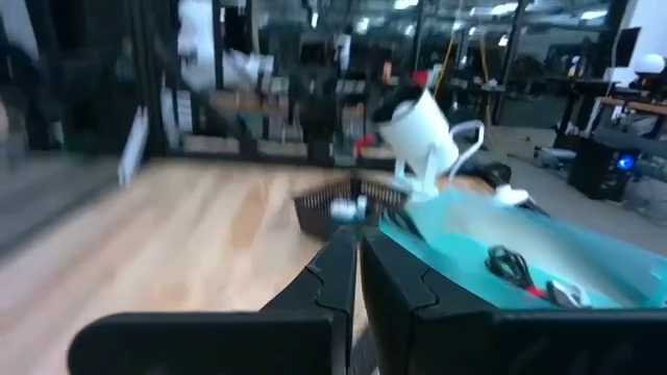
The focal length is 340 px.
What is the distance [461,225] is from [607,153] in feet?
10.791

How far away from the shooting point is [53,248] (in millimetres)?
417

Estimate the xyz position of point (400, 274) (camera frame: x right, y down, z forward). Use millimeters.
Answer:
(15, 19, 73)

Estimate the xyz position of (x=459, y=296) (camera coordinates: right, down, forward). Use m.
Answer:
(0.024, 0.021, 0.064)

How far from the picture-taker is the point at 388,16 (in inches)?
149.26

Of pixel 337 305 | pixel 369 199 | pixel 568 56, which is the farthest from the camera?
pixel 568 56

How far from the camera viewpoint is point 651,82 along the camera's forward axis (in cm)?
306.7

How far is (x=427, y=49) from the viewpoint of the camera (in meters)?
3.909

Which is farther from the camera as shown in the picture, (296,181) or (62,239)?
(296,181)

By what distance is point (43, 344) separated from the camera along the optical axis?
0.286 meters

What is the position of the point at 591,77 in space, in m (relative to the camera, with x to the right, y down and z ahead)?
(2.662, -1.113, 3.437)

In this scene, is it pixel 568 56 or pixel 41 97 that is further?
pixel 568 56

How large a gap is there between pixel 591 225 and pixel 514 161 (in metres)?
1.573

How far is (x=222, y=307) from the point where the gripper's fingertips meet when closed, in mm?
280

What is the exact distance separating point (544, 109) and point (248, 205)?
14.969 ft

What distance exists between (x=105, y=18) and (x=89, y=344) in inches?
129.54

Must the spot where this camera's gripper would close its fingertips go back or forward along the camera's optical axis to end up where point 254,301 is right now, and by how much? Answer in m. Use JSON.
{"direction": "forward", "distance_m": 0.243}

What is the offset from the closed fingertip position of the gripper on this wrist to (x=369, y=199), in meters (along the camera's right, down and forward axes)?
(0.052, 0.003, 0.451)

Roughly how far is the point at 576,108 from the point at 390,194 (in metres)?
3.973

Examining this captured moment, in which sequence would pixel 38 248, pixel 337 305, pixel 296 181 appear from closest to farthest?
pixel 337 305 → pixel 38 248 → pixel 296 181

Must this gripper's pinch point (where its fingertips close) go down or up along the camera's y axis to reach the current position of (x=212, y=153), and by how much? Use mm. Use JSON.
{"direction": "up", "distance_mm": 93}

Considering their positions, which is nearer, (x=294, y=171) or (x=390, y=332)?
(x=390, y=332)

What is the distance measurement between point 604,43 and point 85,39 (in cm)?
483.8

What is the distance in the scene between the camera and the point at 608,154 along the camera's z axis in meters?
2.919

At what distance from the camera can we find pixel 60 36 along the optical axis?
2.592 m

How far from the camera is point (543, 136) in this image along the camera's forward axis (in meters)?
4.234

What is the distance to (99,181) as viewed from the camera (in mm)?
621
